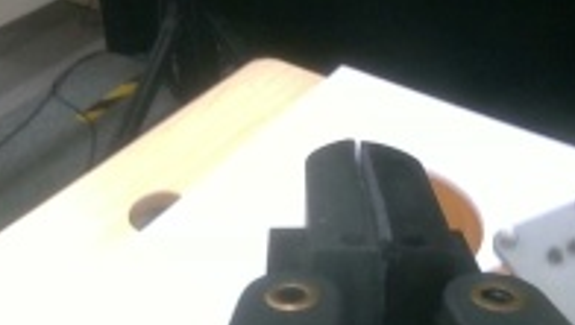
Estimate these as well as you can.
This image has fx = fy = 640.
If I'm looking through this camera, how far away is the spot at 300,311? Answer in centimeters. 6.9 cm
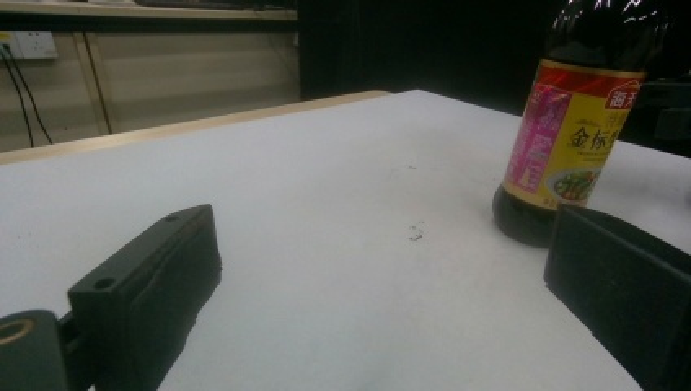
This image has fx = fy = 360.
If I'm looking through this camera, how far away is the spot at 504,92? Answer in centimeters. 92.4 cm
